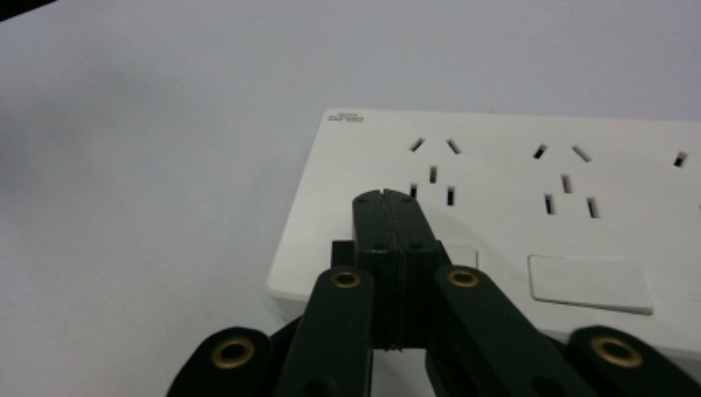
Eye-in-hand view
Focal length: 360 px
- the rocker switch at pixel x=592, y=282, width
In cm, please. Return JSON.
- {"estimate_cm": 1.4}
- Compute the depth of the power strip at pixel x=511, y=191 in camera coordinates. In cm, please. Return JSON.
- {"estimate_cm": 12.0}
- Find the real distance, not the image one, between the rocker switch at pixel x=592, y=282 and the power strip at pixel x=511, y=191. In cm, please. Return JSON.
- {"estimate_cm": 3.6}
